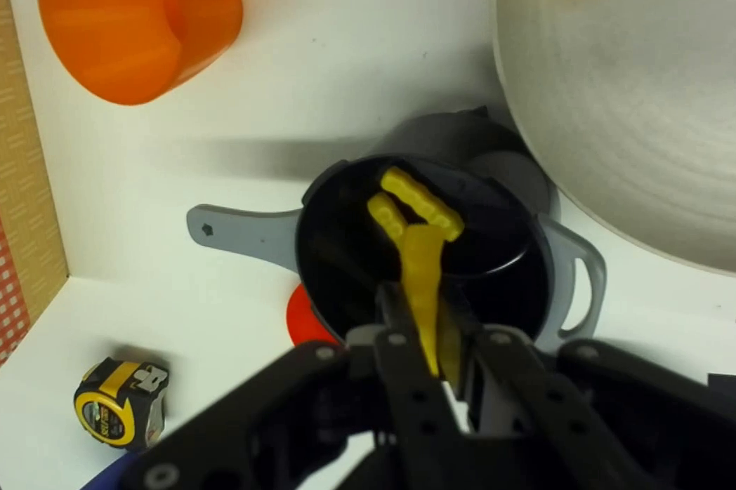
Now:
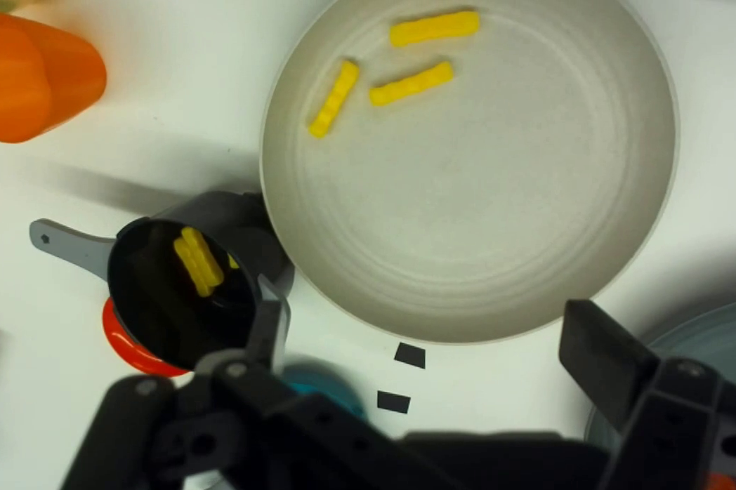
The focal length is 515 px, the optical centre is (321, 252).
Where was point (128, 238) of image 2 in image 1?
[319, 200]
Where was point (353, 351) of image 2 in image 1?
[659, 318]
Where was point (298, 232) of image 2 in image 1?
[561, 146]
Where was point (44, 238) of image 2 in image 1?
[206, 229]
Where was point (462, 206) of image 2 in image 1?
out of view
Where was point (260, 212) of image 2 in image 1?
[497, 127]
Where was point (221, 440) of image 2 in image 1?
on the gripper
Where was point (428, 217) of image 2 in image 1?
out of view
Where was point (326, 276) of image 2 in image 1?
[618, 207]
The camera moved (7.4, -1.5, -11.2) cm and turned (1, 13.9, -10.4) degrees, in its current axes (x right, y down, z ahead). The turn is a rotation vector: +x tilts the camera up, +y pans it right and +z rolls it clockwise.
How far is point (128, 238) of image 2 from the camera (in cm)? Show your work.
Match in image 1: (319, 200)
Lens distortion: small
Without the rotation = (319, 200) rotated by (-1, -13.9, 10.4) degrees = (201, 197)
Parallax in x = 201 - 128 = 73 px
Pixels from centre = 201 - 321 = -120 px
Depth = (focal length · move right - pixels from centre · move ahead) / parallax = (515 · 7.4 - (-120) · (-11.2)) / 73 = (3811 - 1344) / 73 = 2467 / 73 = 33.8 cm
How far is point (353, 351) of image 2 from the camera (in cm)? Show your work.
Match in image 1: (659, 318)
Lens distortion: small
Without the rotation = (659, 318) rotated by (-1, -13.9, 10.4) degrees = (488, 362)
Parallax in x = 488 - 353 = 135 px
Pixels from centre = 488 - 321 = 167 px
Depth = (focal length · move right - pixels from centre · move ahead) / parallax = (515 · 7.4 - 167 · (-11.2)) / 135 = (3811 - (-1870.4)) / 135 = 5681.4 / 135 = 42.1 cm
